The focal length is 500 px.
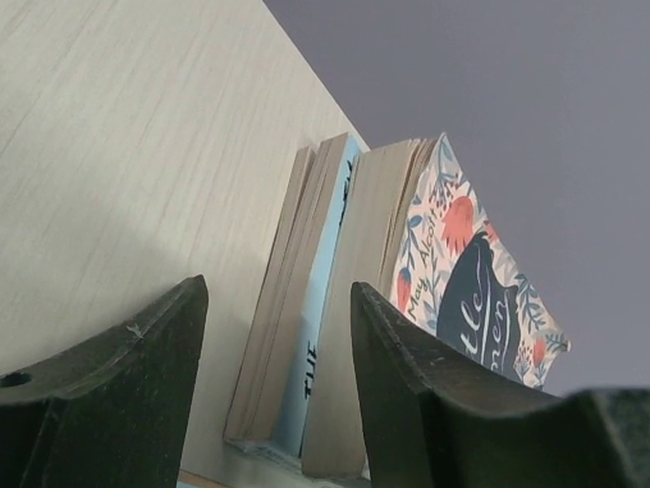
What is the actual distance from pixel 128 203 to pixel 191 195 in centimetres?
2.6

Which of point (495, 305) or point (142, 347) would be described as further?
point (495, 305)

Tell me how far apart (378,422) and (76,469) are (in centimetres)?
5.7

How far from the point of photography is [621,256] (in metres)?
0.632

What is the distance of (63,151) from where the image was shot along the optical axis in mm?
124

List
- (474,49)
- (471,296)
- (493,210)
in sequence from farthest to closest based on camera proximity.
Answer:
(493,210) > (474,49) > (471,296)

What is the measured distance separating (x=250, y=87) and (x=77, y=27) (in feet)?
0.258

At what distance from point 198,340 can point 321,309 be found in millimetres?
48

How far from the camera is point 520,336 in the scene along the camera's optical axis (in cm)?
28.4

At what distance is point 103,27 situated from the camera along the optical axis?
0.142 meters

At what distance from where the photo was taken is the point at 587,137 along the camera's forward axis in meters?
0.490

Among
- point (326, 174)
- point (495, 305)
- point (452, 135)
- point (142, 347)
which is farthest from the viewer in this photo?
point (452, 135)

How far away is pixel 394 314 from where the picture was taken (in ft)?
0.379

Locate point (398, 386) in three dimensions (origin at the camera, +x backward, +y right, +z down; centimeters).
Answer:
(-8.1, 1.2, 2.3)

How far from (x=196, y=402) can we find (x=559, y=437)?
12.6 centimetres

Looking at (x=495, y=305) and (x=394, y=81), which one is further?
(x=394, y=81)

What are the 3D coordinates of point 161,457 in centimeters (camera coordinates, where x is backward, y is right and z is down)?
(-10.4, -3.4, 4.5)

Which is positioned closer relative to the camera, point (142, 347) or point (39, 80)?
point (142, 347)

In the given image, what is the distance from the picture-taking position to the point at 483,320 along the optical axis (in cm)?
24.0

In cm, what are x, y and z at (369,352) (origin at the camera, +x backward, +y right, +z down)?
(-11.2, 1.0, 2.4)

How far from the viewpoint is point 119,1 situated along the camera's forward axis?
150 millimetres

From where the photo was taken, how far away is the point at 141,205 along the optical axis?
143 millimetres

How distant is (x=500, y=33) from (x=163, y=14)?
0.335 m
